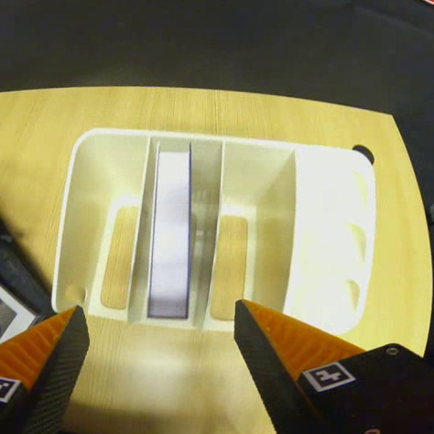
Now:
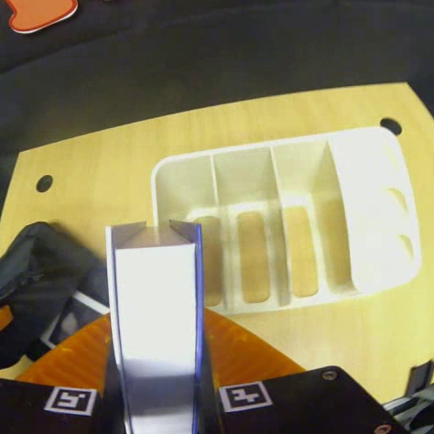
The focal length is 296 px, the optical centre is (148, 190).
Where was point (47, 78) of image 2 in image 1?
[2, 21]
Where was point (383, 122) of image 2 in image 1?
[357, 148]
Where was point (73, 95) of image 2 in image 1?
[26, 45]
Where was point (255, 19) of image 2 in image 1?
[252, 0]
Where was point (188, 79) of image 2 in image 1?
[155, 50]
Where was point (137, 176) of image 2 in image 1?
[70, 145]
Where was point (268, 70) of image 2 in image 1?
[248, 61]
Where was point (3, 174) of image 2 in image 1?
out of view
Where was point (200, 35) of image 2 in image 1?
[183, 3]
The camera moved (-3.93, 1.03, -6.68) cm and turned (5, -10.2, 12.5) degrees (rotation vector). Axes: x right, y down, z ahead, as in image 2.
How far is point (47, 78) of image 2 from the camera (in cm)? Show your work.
In image 1: (2, 21)
Lens distortion: too large to triangulate
Estimated depth ≈ 51.9 cm
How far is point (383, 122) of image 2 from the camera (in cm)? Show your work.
In image 1: (357, 148)
Lens distortion: too large to triangulate
Estimated depth ≈ 48.8 cm
